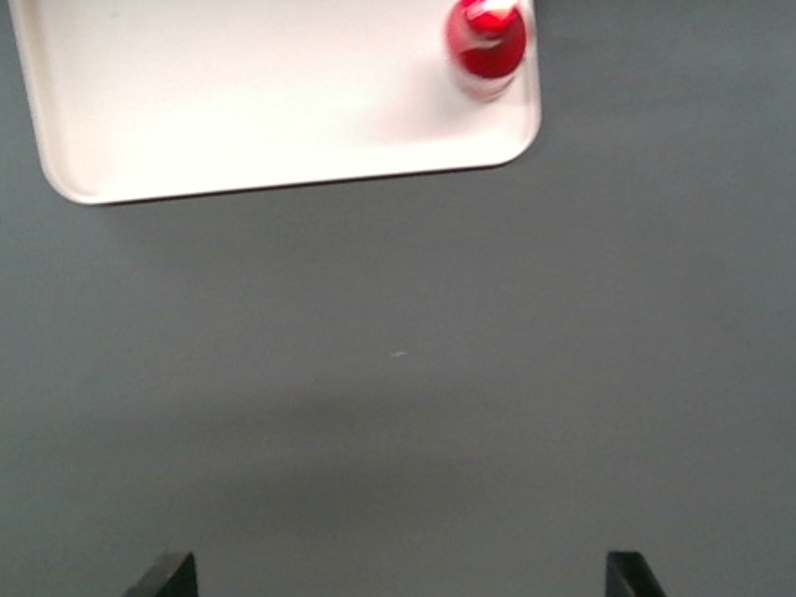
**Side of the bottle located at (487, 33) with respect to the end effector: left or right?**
Right.

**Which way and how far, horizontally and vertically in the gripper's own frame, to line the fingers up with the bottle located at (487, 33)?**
3.9 centimetres to the right, 19.7 centimetres up.

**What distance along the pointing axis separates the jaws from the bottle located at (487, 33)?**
29.7 centimetres.

